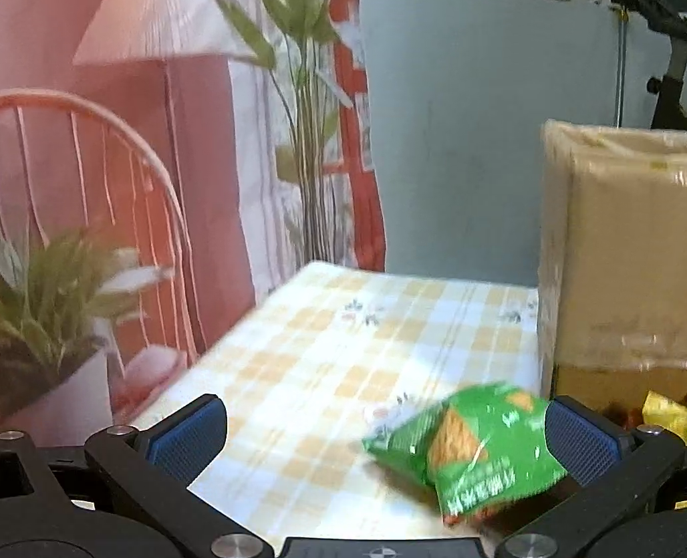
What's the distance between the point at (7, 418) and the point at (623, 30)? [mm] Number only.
1951
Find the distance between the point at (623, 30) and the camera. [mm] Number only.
1421
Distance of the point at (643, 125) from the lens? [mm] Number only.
1472
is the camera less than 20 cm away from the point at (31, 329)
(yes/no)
No.
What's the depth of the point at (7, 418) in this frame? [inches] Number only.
13.2
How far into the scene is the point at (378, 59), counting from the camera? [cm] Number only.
114.5
